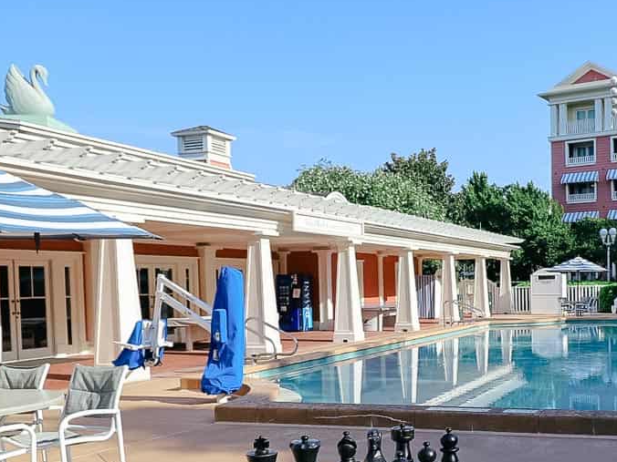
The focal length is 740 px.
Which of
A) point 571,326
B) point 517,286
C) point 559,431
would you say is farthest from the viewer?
point 517,286

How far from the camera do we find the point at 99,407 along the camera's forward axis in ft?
19.0

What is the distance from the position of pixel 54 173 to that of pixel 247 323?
18.6 ft

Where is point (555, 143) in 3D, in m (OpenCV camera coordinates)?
(15.23, -5.41, 44.23)

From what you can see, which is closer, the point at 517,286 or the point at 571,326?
the point at 571,326

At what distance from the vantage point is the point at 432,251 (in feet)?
74.3

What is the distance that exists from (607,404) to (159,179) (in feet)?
25.3

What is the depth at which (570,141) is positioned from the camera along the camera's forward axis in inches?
1706

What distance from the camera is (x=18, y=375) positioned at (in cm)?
614

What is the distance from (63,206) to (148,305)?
12.4 metres

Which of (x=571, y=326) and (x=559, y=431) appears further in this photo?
(x=571, y=326)

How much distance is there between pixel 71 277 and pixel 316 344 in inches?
198

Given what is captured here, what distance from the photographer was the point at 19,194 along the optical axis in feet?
18.8

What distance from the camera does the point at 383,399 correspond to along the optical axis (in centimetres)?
943

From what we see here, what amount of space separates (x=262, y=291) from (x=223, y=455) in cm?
881

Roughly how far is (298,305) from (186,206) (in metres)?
9.31

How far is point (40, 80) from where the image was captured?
2074 cm

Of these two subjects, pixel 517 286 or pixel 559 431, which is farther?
pixel 517 286

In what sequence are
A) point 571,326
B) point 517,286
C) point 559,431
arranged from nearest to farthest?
point 559,431, point 571,326, point 517,286

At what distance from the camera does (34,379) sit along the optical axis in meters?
6.11

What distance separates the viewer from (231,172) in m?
21.2

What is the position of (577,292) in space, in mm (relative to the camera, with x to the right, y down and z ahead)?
(11205, 2547, 29245)

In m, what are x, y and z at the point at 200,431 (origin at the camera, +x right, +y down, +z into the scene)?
(-0.99, 1.97, 7.41)
